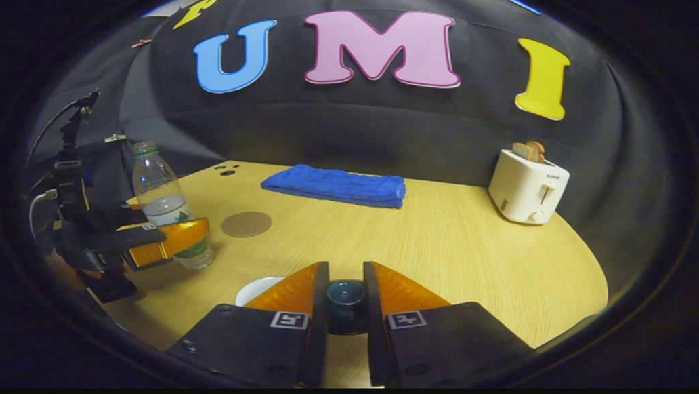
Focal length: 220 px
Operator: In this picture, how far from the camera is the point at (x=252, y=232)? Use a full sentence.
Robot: Along the camera's viewing axis, the point at (x=252, y=232) is 38.0 centimeters out.
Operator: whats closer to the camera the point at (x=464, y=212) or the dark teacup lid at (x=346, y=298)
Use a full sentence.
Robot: Of the point at (x=464, y=212) and the dark teacup lid at (x=346, y=298), the lower depth value goes to the dark teacup lid at (x=346, y=298).
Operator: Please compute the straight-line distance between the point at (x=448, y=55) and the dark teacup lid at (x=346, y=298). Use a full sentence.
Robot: Taking depth into account, the point at (x=448, y=55) and the dark teacup lid at (x=346, y=298) are 59.3 centimeters apart.
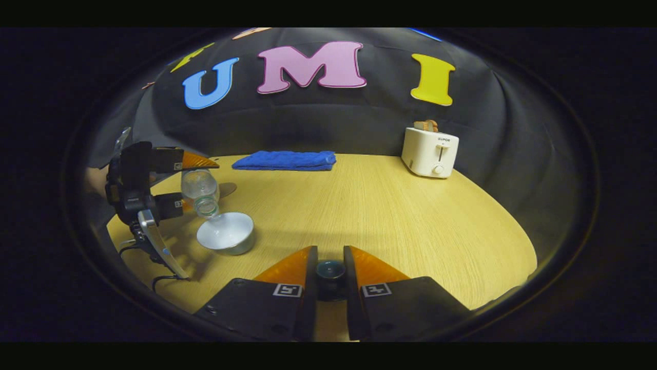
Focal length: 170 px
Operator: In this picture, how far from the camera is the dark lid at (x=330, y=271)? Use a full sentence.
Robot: Along the camera's viewing axis, the dark lid at (x=330, y=271) is 11.2 centimeters out.
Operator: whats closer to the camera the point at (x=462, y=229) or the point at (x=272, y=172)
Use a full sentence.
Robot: Of the point at (x=462, y=229) and the point at (x=272, y=172), the lower depth value goes to the point at (x=462, y=229).
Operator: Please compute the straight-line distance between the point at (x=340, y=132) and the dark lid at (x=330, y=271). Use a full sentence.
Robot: Taking depth into account, the point at (x=340, y=132) and the dark lid at (x=330, y=271) are 61.6 centimeters apart.
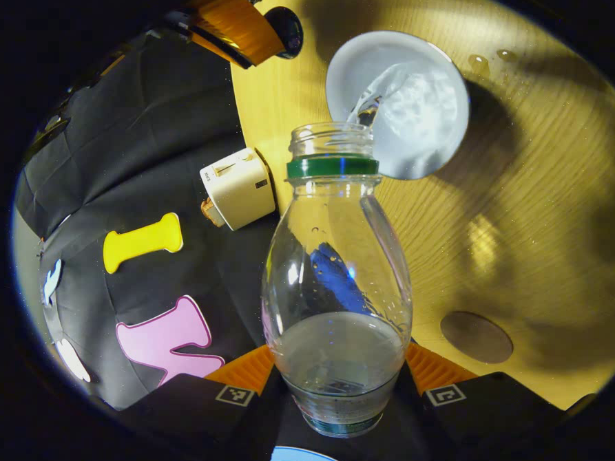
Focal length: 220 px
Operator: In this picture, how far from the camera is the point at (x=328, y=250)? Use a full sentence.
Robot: Along the camera's viewing axis, the point at (x=328, y=250) is 6.8 centimeters out.
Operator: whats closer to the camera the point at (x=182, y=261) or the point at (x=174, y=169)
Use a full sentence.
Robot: Of the point at (x=182, y=261) and the point at (x=174, y=169), the lower depth value goes to the point at (x=182, y=261).
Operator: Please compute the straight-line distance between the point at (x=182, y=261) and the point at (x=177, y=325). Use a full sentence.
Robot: Taking depth into account, the point at (x=182, y=261) and the point at (x=177, y=325) are 14.4 centimeters apart.
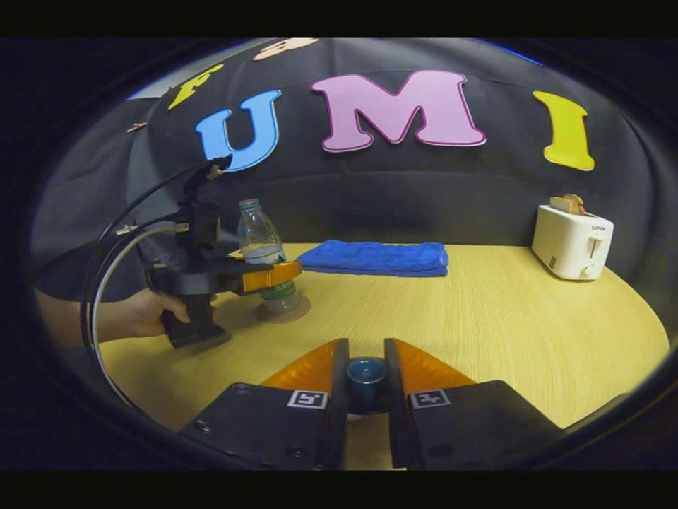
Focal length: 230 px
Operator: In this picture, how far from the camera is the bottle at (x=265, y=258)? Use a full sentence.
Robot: Along the camera's viewing axis, the bottle at (x=265, y=258) is 31.4 centimeters out.
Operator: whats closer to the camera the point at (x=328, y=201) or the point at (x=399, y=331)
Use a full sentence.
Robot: Of the point at (x=328, y=201) and the point at (x=399, y=331), the lower depth value goes to the point at (x=399, y=331).
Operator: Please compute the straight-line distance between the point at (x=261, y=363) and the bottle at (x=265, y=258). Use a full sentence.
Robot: Taking depth into account, the point at (x=261, y=363) and the bottle at (x=265, y=258) are 16.4 centimeters apart.
